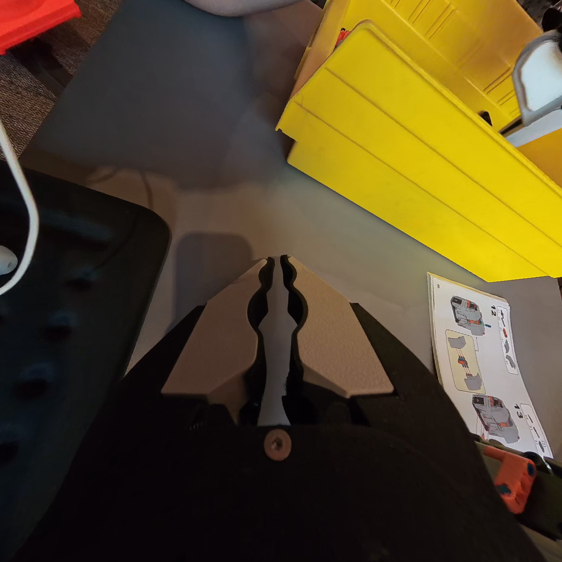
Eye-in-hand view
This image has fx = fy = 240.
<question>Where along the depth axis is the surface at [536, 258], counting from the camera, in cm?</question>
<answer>about 20.6 cm</answer>
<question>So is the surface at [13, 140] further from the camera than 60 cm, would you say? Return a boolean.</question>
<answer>true</answer>
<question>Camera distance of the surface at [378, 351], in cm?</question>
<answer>about 7.6 cm</answer>
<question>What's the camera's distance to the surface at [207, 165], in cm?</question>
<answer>about 17.0 cm</answer>
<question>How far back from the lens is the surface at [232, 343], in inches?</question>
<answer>about 3.1 in</answer>
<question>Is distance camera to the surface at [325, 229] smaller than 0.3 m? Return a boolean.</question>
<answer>true</answer>
